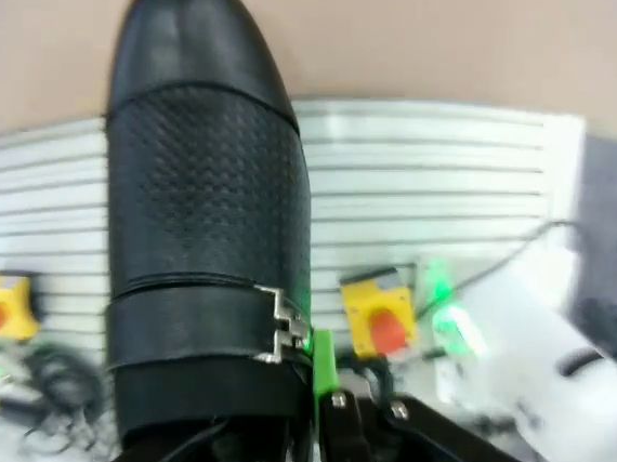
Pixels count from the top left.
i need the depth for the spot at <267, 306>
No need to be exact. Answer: Around 0.11 meters.
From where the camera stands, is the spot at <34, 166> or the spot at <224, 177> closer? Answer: The spot at <224, 177>.
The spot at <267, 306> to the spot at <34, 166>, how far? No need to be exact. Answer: Around 0.45 meters.
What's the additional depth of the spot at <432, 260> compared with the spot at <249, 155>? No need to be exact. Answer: Around 0.35 meters.
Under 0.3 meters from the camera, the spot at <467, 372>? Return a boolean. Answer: False
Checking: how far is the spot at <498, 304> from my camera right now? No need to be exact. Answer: Around 0.42 meters.
